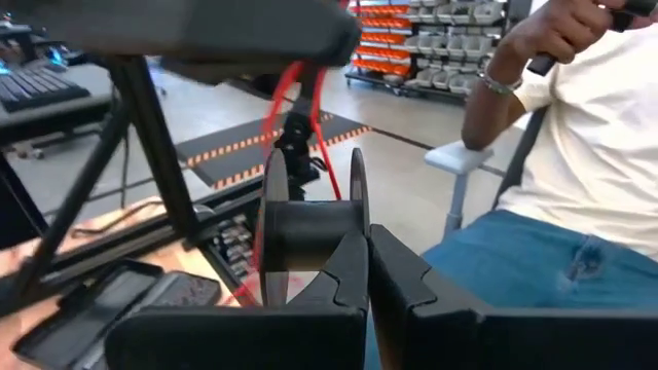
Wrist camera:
Camera distance of pixel (244,137)?
(1) 484.6 centimetres
(2) 817.2 centimetres
(3) 287.4 centimetres
(3) 287.4 centimetres
Depth check: which is nearer the camera, pixel (156,241) or pixel (280,186)?
(1) pixel (156,241)
(2) pixel (280,186)
(2) pixel (280,186)
Let me check the distance from pixel (280,186) to pixel (535,208).
(1) 74.9 centimetres
(2) 113.6 centimetres
(1) 74.9 centimetres
Now determine: pixel (198,165) or pixel (433,297), which is farther from the camera?
(1) pixel (433,297)
(2) pixel (198,165)
(2) pixel (198,165)
So how far away from us is pixel (535,208) in this picture?
(1) 403.3 centimetres
(2) 72.5 centimetres
(3) 128.5 centimetres
(4) 227.6 centimetres
(2) 72.5 centimetres
Depth to pixel (79,83), please.
(1) 40.6 centimetres
(2) 82.1 centimetres
(3) 166.0 centimetres
(4) 20.0 centimetres
(2) 82.1 centimetres
